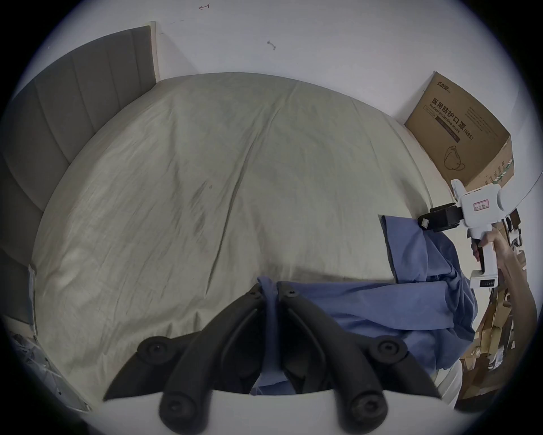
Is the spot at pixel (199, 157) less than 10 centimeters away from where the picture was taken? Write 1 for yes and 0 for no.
0
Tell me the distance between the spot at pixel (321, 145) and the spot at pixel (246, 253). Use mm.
261 millimeters.
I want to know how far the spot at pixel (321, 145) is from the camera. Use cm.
30.0 centimeters.
